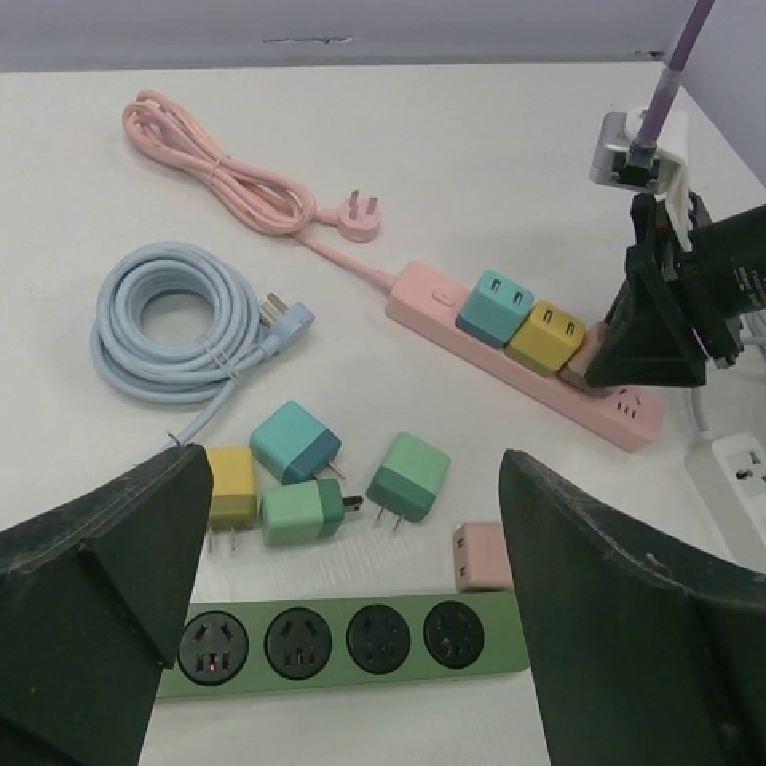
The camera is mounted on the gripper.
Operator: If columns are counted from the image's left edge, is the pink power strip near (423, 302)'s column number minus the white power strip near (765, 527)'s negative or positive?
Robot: Negative
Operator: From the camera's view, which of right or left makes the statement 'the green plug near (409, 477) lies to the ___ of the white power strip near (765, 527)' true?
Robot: Left
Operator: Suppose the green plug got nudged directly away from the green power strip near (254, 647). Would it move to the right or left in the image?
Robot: Right
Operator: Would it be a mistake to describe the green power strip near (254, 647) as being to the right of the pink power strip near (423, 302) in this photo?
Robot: Yes
